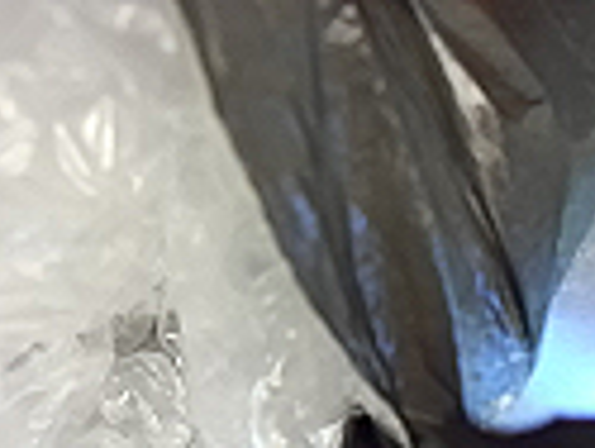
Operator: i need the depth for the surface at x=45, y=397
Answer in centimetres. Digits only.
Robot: 18.5
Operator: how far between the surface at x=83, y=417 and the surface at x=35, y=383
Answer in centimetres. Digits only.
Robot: 2.9
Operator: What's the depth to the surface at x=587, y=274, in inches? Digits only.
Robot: 30.2
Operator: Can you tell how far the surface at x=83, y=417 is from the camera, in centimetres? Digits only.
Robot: 19.9
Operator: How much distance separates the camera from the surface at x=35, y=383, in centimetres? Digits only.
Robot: 18.2
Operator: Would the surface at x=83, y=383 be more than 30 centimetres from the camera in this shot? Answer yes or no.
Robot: No.
